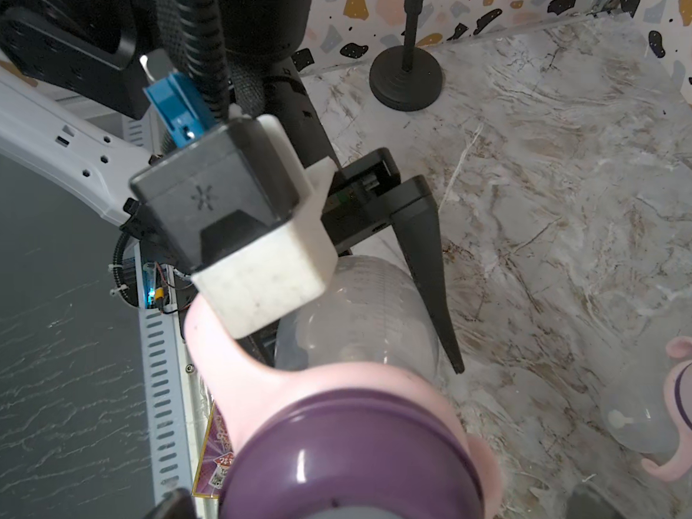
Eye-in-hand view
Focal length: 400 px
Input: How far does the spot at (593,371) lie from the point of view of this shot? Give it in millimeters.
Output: 445 mm from the camera.
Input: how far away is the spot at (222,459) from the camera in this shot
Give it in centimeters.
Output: The depth is 41.3 cm.
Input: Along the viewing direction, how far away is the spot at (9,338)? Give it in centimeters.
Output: I'd estimate 50.0 cm.
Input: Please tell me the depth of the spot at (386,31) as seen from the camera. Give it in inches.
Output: Depth: 27.2 in.
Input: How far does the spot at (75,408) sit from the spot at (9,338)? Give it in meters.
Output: That's roughly 0.120 m.
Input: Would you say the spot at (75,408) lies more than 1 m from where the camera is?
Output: No
